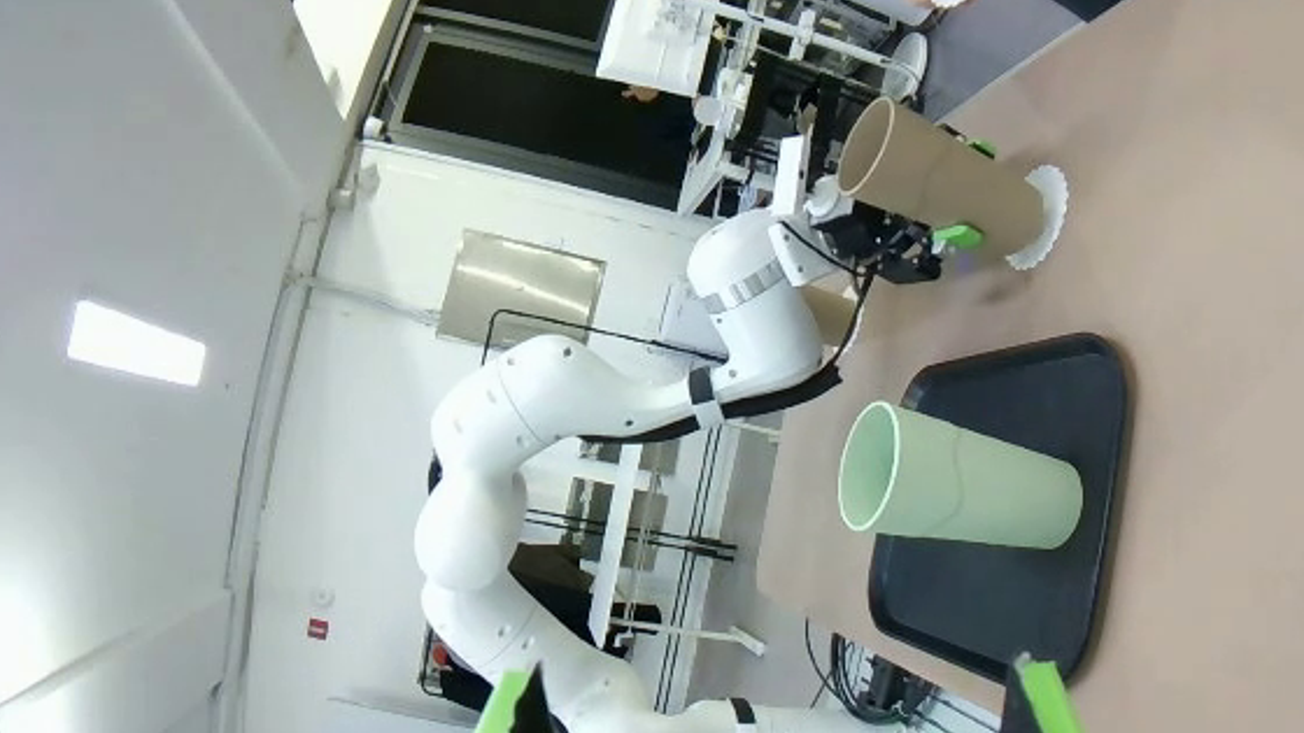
1. need width of the mint cup at x=920, y=478
Give it in cm. Roughly is fine.
I'd estimate 7 cm.
2. Distance of the mint cup at x=920, y=478 from the lens (cm)? Roughly is fine.
The camera is 51 cm from the mint cup at x=920, y=478.
3. The mint cup at x=920, y=478 length (cm)? Roughly is fine.
I'd say 17 cm.
